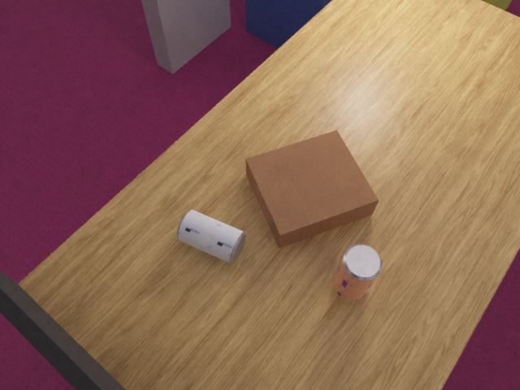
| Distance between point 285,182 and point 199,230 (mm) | 199 |
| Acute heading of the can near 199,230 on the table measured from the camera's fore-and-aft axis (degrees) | 66 |
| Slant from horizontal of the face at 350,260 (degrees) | 2 |
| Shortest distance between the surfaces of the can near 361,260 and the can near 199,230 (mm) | 187 |
